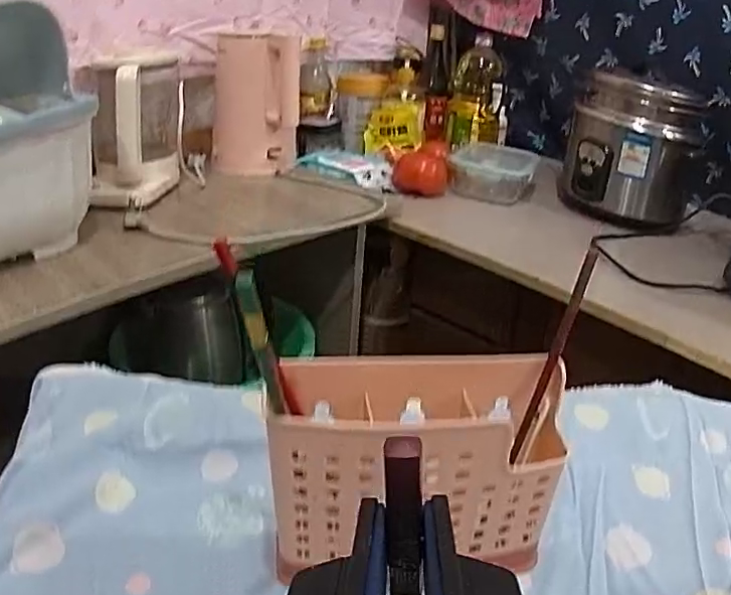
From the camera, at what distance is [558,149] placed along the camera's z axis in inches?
55.64

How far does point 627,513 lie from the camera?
446 mm

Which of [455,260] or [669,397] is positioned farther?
[455,260]

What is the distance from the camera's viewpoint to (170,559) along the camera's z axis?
0.395m

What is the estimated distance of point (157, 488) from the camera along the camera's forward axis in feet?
1.493

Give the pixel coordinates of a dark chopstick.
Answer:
[402,481]

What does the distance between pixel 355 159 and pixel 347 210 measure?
251mm

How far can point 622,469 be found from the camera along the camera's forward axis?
0.488 metres

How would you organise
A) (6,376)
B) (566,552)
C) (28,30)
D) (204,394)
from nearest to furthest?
(566,552)
(204,394)
(28,30)
(6,376)

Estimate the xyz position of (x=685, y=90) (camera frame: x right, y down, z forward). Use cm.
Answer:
(54.6, -37.3, 93.4)

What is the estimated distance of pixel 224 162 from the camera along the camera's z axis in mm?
1026

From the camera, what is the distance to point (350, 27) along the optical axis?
4.167ft

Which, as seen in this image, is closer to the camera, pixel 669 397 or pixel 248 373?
pixel 669 397

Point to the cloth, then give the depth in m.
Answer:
(80, 535), 0.403 m

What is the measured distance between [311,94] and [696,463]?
3.257 ft

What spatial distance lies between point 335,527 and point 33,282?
486mm

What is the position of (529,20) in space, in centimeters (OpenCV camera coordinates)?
(35.5, -62.7, 125.8)

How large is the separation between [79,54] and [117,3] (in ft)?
0.356

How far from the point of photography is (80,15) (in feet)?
2.656
